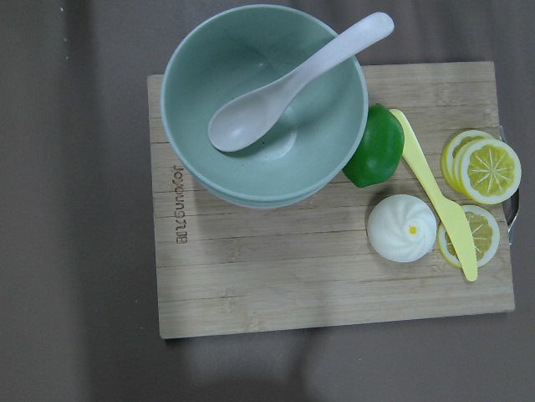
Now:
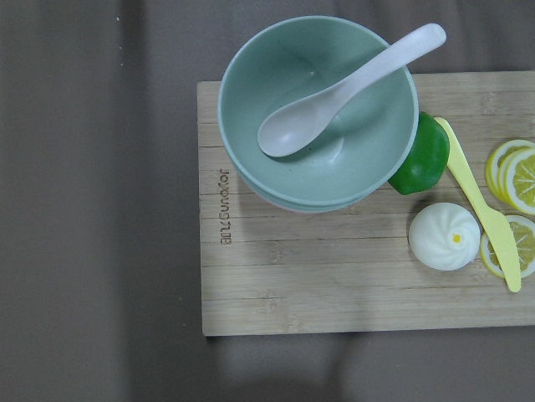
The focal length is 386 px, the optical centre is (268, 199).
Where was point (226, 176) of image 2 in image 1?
[180, 172]
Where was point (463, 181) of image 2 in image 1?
[419, 172]
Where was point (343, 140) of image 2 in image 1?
[296, 133]
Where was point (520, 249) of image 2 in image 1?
[476, 238]
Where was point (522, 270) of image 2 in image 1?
[479, 259]
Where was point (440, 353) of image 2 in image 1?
[401, 345]
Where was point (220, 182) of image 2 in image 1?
[174, 179]
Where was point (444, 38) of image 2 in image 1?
[392, 28]
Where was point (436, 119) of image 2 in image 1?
[391, 111]
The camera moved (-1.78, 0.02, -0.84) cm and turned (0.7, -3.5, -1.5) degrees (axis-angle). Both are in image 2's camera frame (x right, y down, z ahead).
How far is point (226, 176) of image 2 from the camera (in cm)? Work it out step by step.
Match in image 1: (180, 172)
Lens distortion: small
Without the rotation = (180, 172) rotated by (-0.7, 3.5, 1.5) degrees = (205, 175)
Shift in x = 205 − 226 = -21 px
Pixels from centre = 205 − 268 = -63 px
Depth = (focal length × move right − pixels from centre × move ahead) / shift = (386 × (-1.78) − (-63) × (-0.84)) / (-21) = (-687.08 − 52.92) / (-21) = -740 / (-21) = 35.2 cm
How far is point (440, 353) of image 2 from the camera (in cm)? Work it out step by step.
Match in image 1: (401, 345)
Lens distortion: small
Without the rotation = (401, 345) rotated by (-0.7, 3.5, 1.5) degrees = (425, 358)
Shift in x = 425 − 440 = -15 px
Pixels from centre = 425 − 268 = 157 px
Depth = (focal length × move right − pixels from centre × move ahead) / shift = (386 × (-1.78) − 157 × (-0.84)) / (-15) = (-687.08 − (-131.88)) / (-15) = -555.2 / (-15) = 37.0 cm
